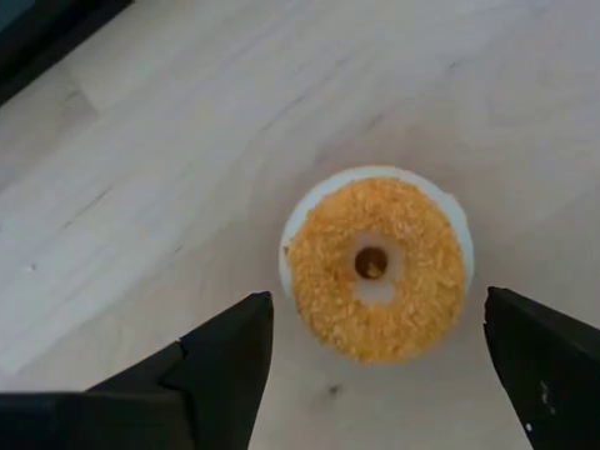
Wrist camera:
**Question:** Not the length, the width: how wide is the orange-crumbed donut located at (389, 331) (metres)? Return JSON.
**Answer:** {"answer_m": 0.047}

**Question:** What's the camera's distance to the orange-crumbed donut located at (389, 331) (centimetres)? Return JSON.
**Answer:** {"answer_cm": 11.1}

